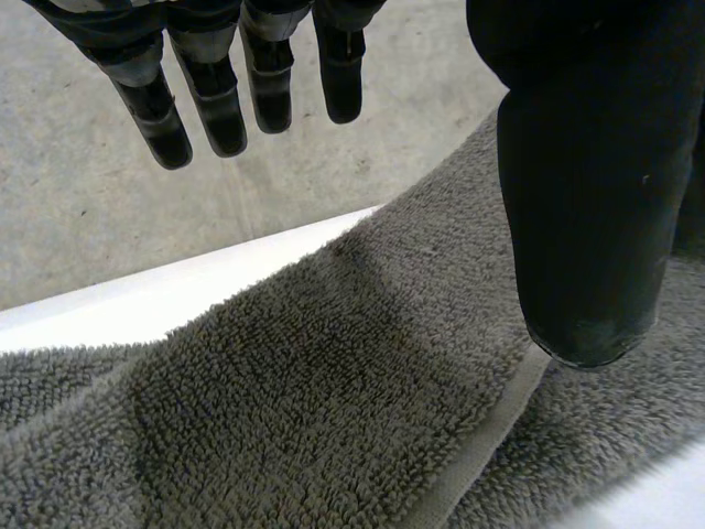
<question>What depth would a depth sensor at the camera report for pixel [95, 294]?</question>
<answer>~555mm</answer>
<question>What is the true 3D distance from pixel [201, 254] to pixel [283, 191]?</question>
<answer>~159mm</answer>
<question>Distance of pixel [283, 191] from the lens?</question>
<answer>~682mm</answer>
<question>Judging from the image, how far is pixel [144, 271] from pixel [332, 139]?</question>
<answer>~348mm</answer>
